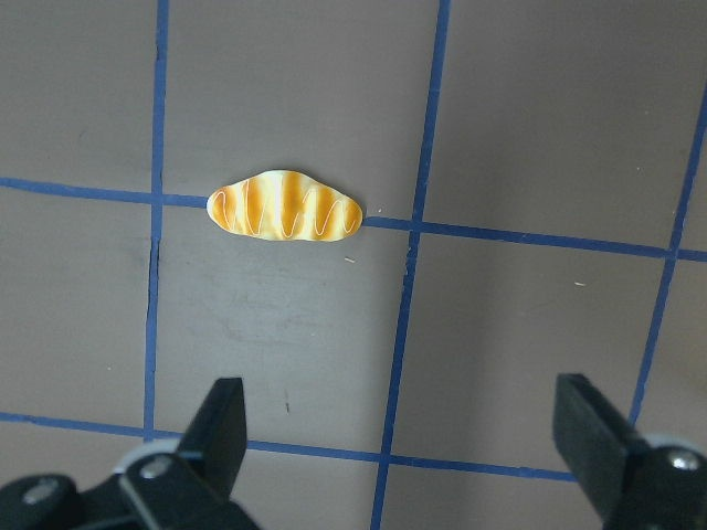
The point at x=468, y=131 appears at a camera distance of 18.2 inches.
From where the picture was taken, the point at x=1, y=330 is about 19.9 inches away.
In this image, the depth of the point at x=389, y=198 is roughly 18.7 inches.
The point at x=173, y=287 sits 19.4 inches from the camera.
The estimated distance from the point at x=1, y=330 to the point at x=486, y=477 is 19.9 inches.
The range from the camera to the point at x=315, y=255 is 19.1 inches.
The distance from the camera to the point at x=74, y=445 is 20.8 inches.
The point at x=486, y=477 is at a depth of 20.9 inches.
